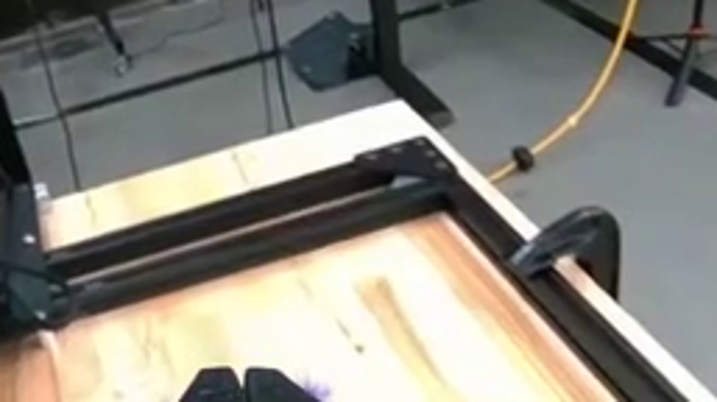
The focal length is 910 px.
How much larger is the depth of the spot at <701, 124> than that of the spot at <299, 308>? ~1.82 meters
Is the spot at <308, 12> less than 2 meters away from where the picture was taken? no
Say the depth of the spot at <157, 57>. ~3.10 meters
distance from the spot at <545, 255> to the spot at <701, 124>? ~1.98 meters
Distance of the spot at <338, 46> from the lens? ~2.93 meters
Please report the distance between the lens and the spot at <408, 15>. ~3.28 meters
